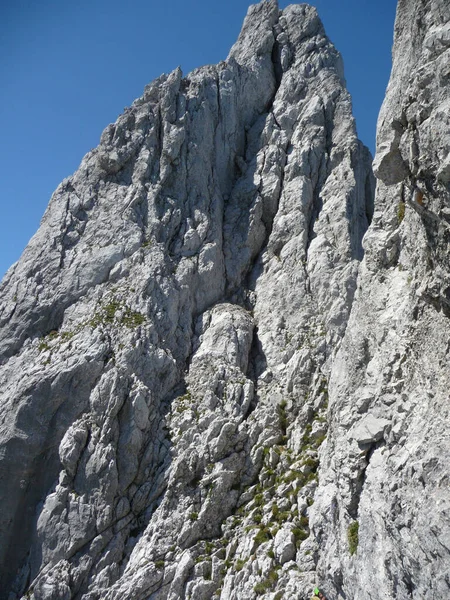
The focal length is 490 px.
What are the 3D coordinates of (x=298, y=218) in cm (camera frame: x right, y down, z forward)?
(563, -624, 3750)

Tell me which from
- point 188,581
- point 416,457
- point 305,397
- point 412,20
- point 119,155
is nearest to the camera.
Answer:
point 416,457

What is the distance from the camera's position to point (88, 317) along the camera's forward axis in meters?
33.8

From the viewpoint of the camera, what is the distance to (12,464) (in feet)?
92.8

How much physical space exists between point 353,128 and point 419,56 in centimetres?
2504

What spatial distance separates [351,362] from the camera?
20.8m

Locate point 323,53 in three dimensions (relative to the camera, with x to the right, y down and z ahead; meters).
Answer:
(9.42, -23.58, 46.81)

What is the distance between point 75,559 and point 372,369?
18.8m

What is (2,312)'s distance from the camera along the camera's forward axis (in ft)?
120

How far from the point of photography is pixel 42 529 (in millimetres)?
26656

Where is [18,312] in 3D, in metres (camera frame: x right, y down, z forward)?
(-15.10, 0.91, 35.78)

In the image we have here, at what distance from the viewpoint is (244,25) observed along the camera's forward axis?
52500mm

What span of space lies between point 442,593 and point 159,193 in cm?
3331

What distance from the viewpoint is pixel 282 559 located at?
2177 centimetres

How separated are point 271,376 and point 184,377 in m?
5.68

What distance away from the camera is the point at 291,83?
45.5 m

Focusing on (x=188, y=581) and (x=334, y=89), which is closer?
(x=188, y=581)

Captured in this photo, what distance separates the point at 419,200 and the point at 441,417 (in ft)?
21.1

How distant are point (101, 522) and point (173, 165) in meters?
27.3

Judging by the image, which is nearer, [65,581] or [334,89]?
[65,581]

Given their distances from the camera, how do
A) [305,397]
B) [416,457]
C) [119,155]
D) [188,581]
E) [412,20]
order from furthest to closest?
[119,155] → [305,397] → [188,581] → [412,20] → [416,457]

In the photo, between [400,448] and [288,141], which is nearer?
[400,448]

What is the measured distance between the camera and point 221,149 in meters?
43.1
